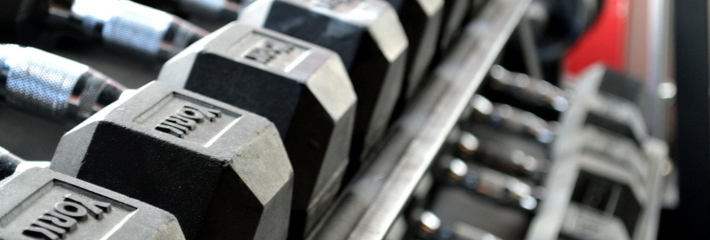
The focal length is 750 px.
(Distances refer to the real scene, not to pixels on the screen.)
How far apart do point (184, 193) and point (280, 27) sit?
24cm

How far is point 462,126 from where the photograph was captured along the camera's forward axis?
1.12 m

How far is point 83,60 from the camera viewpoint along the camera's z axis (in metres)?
0.61

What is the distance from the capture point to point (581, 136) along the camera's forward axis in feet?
3.16

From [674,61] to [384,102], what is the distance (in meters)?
0.62

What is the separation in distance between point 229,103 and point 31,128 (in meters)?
0.15

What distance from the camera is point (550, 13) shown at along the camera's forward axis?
4.42 feet

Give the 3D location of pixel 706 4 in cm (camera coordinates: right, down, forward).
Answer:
(49, -16, 105)

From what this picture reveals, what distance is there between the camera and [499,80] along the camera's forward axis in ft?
3.78

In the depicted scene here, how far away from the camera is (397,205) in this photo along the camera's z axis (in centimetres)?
58

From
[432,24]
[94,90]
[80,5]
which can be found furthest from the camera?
[432,24]

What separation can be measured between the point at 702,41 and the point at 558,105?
22 cm

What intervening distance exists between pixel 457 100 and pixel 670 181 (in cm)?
87

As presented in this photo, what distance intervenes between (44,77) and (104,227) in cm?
19

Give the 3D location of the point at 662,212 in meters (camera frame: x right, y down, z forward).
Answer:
(0.49, 0.15, 1.20)

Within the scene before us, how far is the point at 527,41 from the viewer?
3.90 feet

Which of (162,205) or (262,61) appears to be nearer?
(162,205)

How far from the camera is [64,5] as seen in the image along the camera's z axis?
1.87 feet

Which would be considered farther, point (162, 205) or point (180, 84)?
point (180, 84)

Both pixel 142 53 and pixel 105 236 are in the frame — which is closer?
pixel 105 236

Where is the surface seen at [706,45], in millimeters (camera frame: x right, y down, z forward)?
(494, -105, 1061)

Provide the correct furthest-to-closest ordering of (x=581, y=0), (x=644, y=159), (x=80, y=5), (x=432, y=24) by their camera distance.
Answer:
(x=581, y=0) → (x=644, y=159) → (x=432, y=24) → (x=80, y=5)

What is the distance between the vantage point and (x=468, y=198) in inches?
45.0
